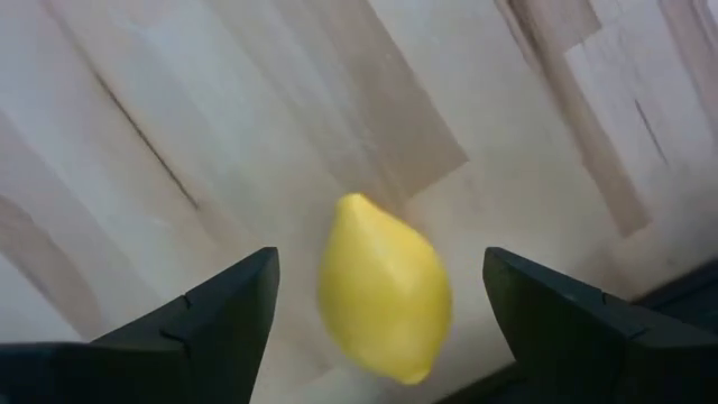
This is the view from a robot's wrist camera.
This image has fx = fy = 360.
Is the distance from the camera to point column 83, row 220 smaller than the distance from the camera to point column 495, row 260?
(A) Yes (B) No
B
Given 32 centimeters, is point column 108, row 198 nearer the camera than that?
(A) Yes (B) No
A
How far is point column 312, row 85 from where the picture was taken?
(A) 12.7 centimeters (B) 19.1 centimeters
A
